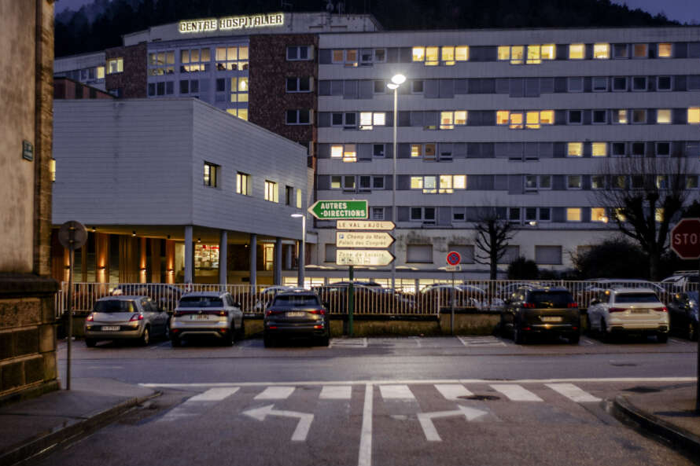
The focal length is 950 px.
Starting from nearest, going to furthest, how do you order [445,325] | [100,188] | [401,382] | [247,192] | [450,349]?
1. [401,382]
2. [450,349]
3. [445,325]
4. [100,188]
5. [247,192]

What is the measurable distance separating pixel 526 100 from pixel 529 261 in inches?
631

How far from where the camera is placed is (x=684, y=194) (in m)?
61.8

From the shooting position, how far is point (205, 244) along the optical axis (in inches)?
2482

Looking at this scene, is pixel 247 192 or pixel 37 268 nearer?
pixel 37 268

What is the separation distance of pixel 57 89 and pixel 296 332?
3922 centimetres

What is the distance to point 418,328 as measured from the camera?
111ft

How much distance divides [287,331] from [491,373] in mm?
9377

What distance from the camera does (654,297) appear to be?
30.4 m

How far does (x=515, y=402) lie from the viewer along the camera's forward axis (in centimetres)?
1527

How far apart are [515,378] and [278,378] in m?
4.68

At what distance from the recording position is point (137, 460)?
32.9 feet

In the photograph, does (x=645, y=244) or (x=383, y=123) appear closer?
(x=645, y=244)

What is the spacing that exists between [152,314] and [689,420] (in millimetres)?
20225

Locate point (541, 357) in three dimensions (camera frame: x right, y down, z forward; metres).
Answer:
(4.76, 3.11, 24.41)

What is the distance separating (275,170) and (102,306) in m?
27.4

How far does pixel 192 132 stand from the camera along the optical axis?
1673 inches

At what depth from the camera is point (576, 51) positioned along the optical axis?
73845 mm

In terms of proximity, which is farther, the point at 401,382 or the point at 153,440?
the point at 401,382

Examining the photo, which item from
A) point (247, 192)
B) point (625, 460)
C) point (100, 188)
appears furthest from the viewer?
point (247, 192)

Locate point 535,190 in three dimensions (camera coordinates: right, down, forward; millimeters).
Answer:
(14255, -3322, 74576)

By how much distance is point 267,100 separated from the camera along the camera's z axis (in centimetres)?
7646

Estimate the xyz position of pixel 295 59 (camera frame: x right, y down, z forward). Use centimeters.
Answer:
(-442, -1408, 7630)
